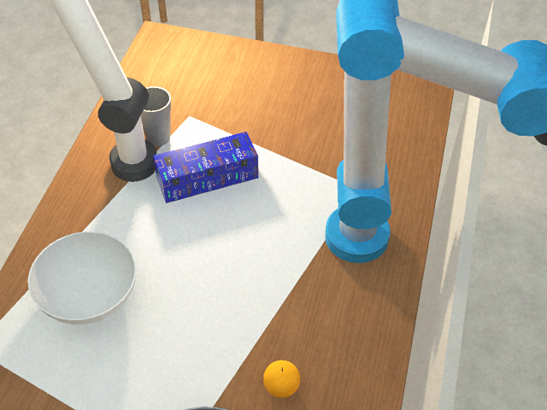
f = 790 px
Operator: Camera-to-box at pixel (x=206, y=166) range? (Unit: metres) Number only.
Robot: 1.56
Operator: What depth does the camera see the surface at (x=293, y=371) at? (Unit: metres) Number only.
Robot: 1.30
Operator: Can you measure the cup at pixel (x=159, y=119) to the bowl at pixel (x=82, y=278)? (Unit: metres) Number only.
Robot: 0.37
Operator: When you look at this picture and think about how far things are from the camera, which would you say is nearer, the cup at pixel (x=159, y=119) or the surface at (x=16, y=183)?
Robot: cup at pixel (x=159, y=119)
